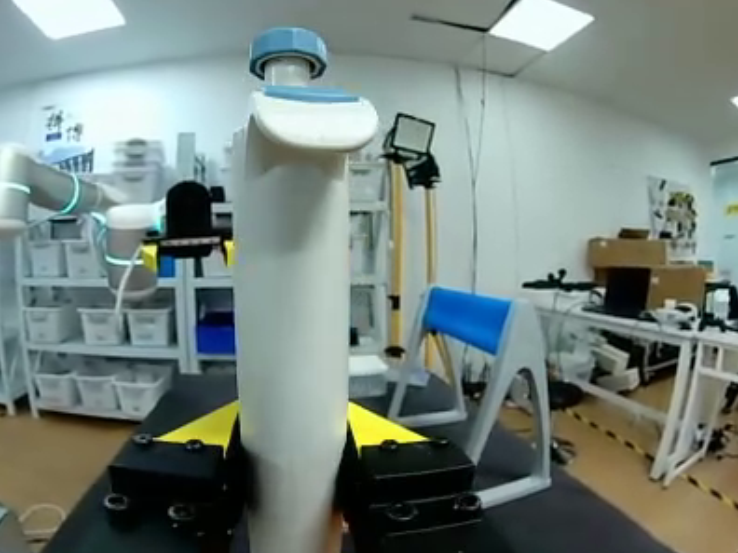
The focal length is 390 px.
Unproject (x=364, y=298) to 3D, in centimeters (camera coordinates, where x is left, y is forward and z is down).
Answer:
(3.2, 278.7, 15.7)

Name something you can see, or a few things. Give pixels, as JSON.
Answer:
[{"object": "white pipette", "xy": [293, 295]}]

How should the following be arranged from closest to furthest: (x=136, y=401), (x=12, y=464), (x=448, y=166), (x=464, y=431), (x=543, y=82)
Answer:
(x=464, y=431)
(x=12, y=464)
(x=136, y=401)
(x=448, y=166)
(x=543, y=82)

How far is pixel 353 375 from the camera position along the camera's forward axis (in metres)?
0.87

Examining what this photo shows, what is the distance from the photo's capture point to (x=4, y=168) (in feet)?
1.54

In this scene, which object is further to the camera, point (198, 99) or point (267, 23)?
point (198, 99)

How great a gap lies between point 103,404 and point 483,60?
3735 millimetres

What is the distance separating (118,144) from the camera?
1.90m

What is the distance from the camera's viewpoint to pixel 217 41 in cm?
229.0

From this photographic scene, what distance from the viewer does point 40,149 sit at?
215.2 cm

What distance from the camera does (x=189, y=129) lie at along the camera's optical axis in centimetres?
245.8

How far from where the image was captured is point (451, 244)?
2.93 m

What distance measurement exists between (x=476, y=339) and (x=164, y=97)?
2854 millimetres

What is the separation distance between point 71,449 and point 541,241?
3.69 meters

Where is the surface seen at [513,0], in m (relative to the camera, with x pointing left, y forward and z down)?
(-1.006, 1.915, -1.687)

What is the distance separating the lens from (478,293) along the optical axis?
119.30 inches

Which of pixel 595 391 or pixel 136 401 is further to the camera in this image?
pixel 595 391

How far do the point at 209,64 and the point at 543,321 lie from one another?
10.748 feet
